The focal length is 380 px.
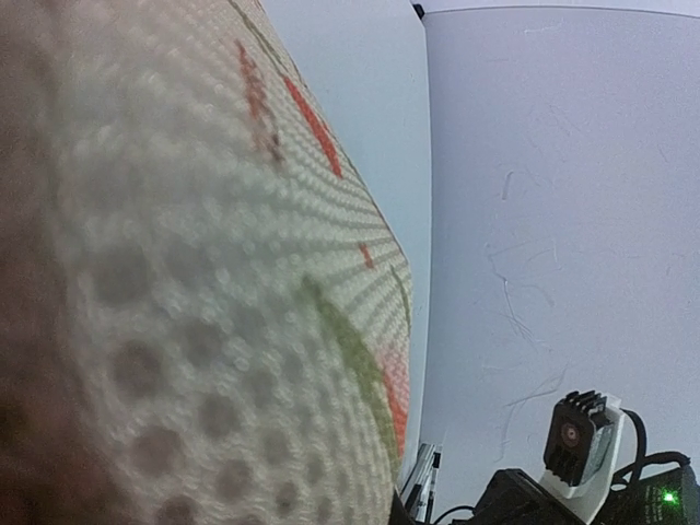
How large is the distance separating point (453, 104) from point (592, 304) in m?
0.372

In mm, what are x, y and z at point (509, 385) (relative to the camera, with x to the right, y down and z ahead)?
(266, 203, 529)

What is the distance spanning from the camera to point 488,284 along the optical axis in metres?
0.534

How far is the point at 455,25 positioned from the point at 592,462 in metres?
0.611

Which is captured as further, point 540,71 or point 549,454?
point 540,71

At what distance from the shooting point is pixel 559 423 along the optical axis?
182mm

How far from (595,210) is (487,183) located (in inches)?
6.80

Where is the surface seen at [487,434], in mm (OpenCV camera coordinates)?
(245, 298, 547)

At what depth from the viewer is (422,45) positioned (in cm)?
48.3

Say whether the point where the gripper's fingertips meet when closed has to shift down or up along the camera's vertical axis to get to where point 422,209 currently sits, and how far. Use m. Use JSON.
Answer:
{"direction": "up", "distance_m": 0.114}

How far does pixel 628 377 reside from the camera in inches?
17.56

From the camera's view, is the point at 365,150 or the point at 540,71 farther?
the point at 540,71

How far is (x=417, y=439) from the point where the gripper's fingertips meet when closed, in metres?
0.532

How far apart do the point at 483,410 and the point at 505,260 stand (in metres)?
0.247

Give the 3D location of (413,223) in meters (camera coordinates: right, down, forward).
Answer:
(0.086, -0.039, 0.435)

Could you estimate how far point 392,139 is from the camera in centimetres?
35.1

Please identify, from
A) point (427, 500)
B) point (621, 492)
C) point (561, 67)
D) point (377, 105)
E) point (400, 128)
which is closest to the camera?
point (621, 492)

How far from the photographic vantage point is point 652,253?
0.423 metres

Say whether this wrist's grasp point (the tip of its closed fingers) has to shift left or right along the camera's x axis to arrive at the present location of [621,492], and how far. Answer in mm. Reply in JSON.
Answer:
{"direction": "right", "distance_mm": 202}

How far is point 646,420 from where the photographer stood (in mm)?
429

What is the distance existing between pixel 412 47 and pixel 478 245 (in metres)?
0.298

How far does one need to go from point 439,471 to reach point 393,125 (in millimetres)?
582

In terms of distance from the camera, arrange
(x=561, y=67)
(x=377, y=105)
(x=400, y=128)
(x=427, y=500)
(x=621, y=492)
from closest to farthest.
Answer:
(x=621, y=492) < (x=377, y=105) < (x=400, y=128) < (x=561, y=67) < (x=427, y=500)

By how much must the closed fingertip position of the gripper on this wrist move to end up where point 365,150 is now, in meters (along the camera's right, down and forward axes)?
(0.021, -0.138, 0.198)

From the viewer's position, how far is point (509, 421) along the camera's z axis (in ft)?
1.743

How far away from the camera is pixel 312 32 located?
203mm
